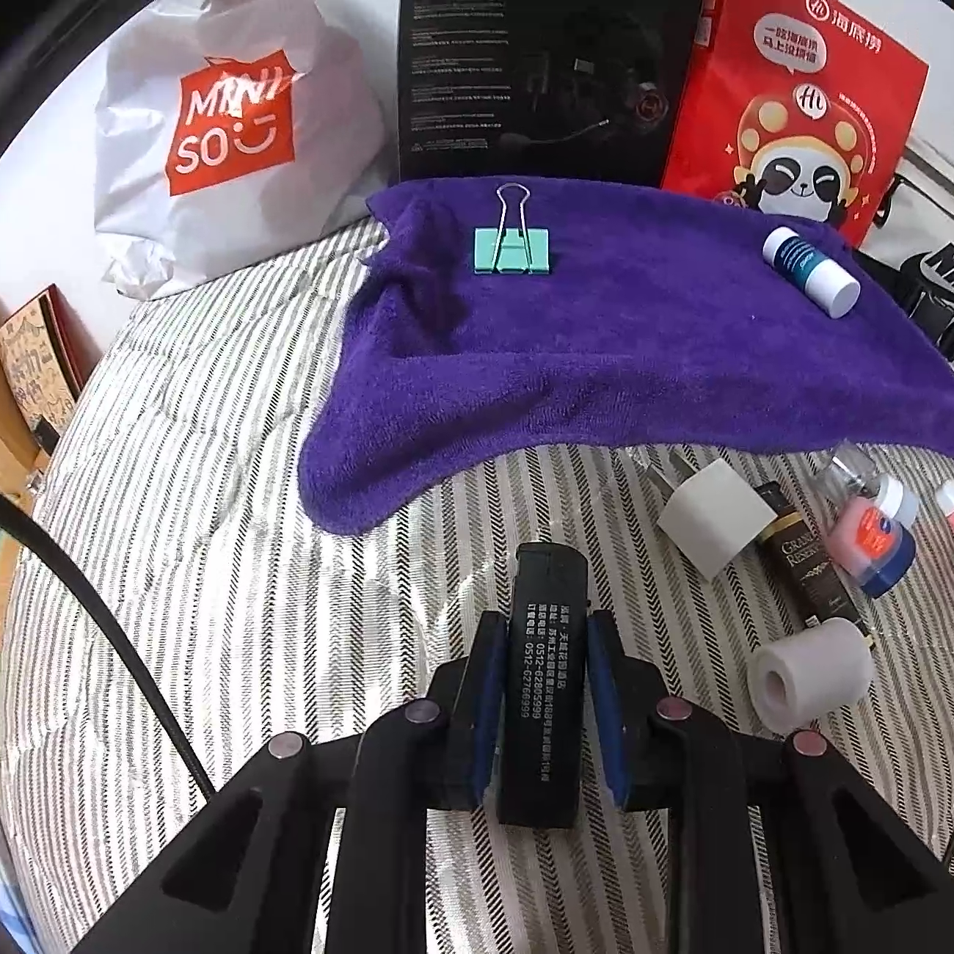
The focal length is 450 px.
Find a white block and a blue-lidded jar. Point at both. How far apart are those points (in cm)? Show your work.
White block: pixel (714, 518), depth ~ 13.1 cm
Blue-lidded jar: pixel (872, 544), depth ~ 13.9 cm
Gap in the image plane ~ 7.4 cm
Depth gap = 13.9 - 13.1 = 0.8 cm
Distance = sqrt(gap in the image plane**2 + depth gap**2) = sqrt(7.4**2 + 0.8**2) = 7.4 cm
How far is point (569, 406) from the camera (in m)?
0.152
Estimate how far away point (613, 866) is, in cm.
9.5
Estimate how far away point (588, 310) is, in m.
0.212
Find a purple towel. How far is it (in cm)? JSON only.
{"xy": [626, 368], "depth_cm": 14.3}
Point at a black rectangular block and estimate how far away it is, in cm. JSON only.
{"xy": [545, 661], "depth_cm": 11.0}
